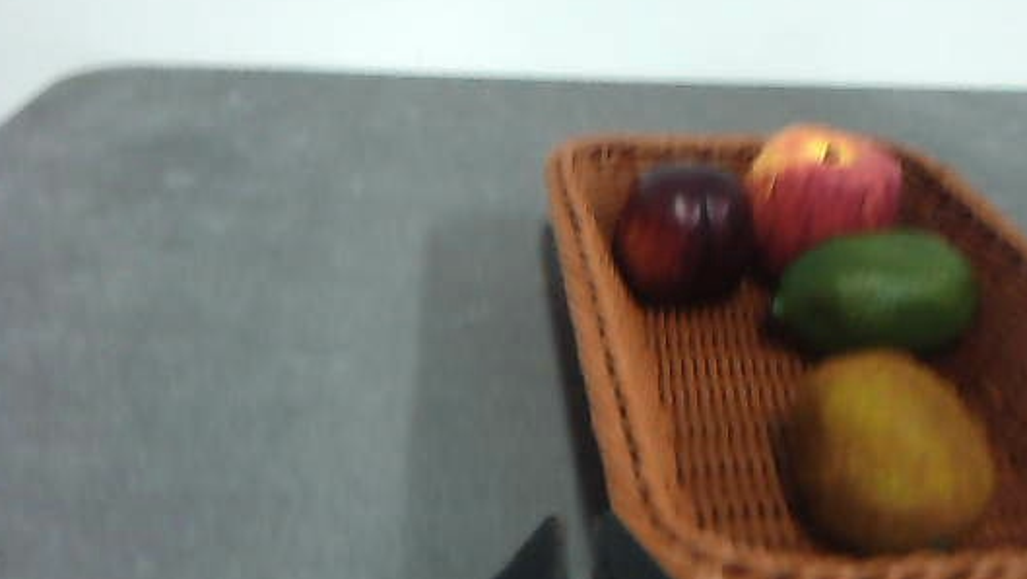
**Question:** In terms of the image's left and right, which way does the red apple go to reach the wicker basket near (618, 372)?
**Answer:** left

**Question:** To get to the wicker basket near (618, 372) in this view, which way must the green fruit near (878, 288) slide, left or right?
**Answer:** left

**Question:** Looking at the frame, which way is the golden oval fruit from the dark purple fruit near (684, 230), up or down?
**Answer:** down

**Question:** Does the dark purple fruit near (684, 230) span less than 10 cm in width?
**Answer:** yes

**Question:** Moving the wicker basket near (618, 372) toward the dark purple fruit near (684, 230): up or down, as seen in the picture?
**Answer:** up

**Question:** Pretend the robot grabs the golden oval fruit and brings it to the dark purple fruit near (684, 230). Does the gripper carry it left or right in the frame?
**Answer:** left

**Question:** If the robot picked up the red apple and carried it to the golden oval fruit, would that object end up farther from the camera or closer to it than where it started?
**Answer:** closer

